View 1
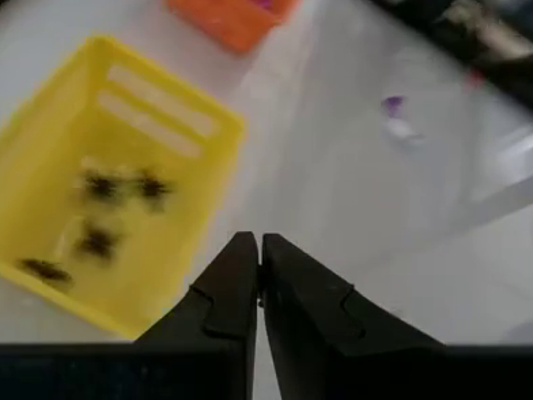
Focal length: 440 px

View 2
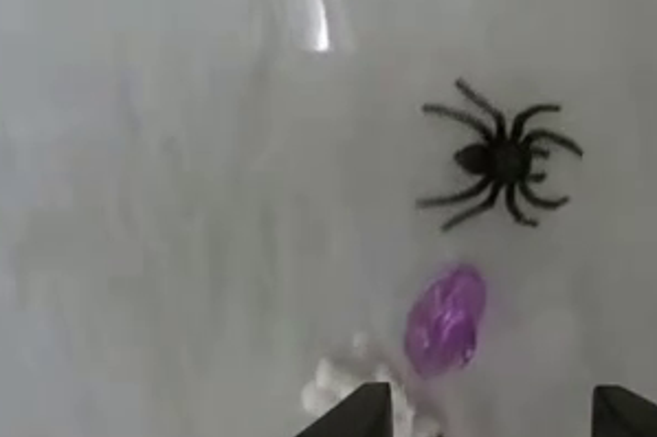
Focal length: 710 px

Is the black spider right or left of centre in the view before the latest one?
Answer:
left
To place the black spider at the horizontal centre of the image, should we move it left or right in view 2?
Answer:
left
